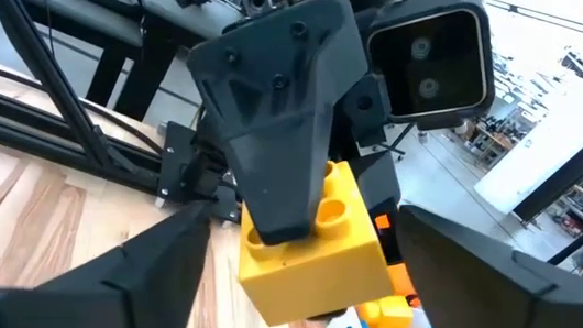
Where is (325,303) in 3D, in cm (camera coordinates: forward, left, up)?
(8.3, -0.7, -3.2)

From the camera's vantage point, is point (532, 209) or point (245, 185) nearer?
point (245, 185)

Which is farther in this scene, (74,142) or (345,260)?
(74,142)

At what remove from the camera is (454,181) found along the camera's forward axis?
4.95 m

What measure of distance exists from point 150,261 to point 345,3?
9.5cm

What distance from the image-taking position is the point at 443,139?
5414mm

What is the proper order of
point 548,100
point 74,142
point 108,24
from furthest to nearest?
point 548,100 > point 108,24 > point 74,142

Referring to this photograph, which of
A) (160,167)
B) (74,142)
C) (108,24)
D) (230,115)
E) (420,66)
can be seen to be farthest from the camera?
(108,24)

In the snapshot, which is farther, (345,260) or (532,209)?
(532,209)

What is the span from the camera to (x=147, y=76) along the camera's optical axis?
820mm

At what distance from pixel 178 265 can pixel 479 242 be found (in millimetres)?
67

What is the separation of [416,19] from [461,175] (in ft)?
17.64

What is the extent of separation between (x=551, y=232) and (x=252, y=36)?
5.27 meters

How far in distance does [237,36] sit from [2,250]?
0.35 metres

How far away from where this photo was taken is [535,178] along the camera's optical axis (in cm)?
436.1

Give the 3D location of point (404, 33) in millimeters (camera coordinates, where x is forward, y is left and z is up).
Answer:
(154, -48, 55)

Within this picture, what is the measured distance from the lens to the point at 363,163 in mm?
145

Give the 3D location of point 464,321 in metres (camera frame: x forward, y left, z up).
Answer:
(0.079, -0.037, -0.034)

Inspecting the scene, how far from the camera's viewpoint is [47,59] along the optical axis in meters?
0.37

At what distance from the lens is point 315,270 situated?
77mm

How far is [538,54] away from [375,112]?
5152 mm

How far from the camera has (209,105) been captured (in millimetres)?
113

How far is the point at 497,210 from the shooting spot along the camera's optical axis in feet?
15.37
